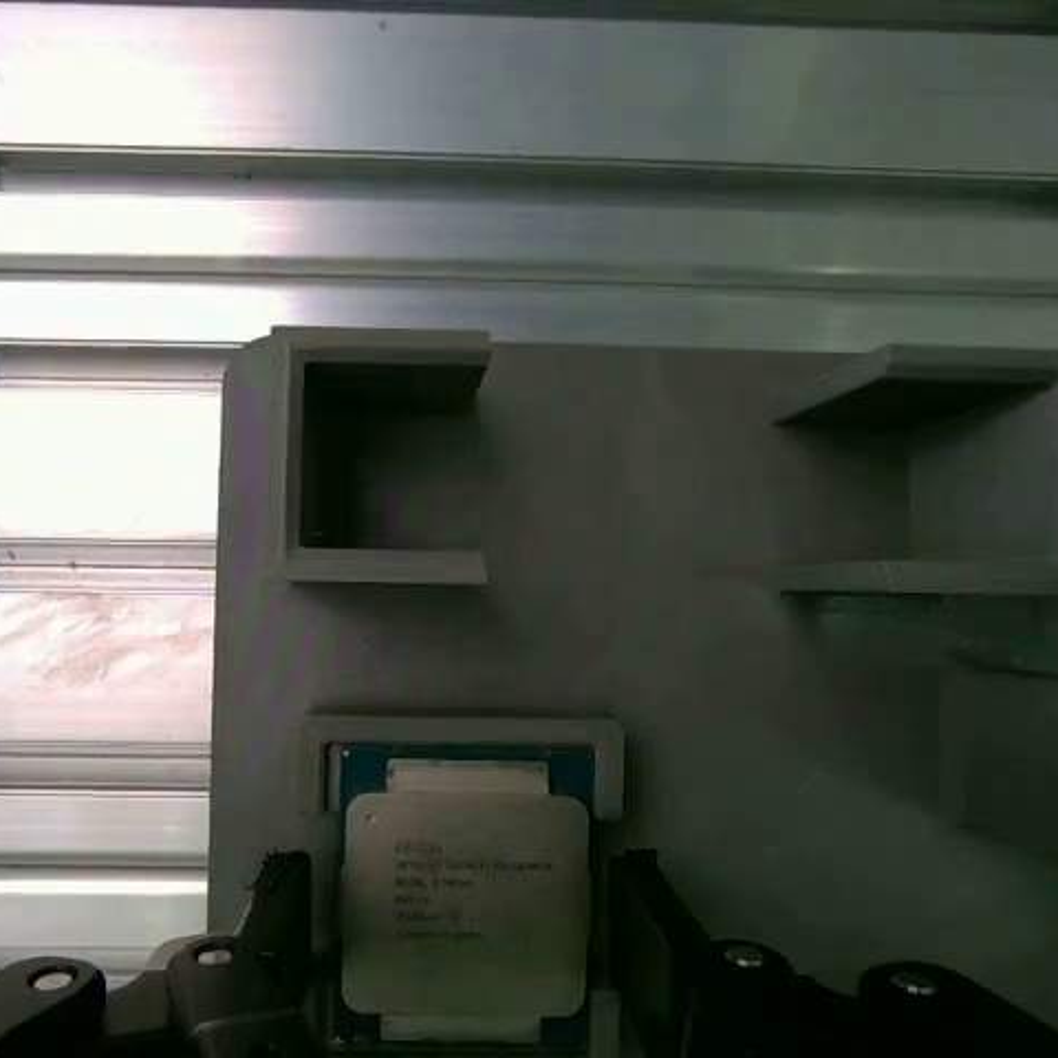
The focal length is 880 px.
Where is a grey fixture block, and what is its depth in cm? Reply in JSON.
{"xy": [951, 457], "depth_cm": 15.7}
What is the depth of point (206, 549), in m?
0.174
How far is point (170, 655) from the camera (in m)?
0.173
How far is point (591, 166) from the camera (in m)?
0.180
